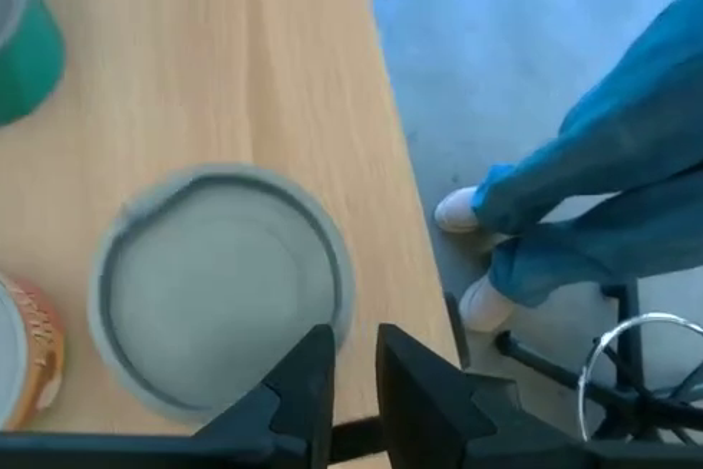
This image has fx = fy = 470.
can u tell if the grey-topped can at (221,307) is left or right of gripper left
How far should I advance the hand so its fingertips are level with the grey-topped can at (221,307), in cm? 5 centimeters
